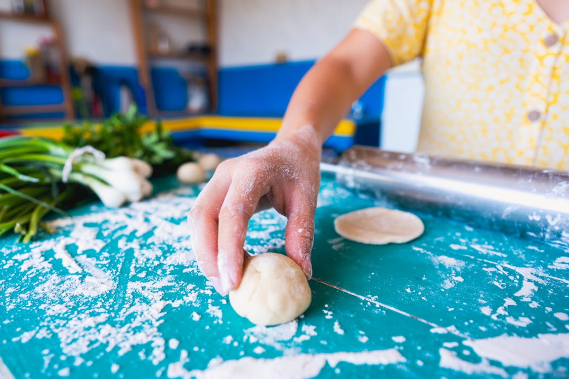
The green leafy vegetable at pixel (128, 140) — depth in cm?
73.7
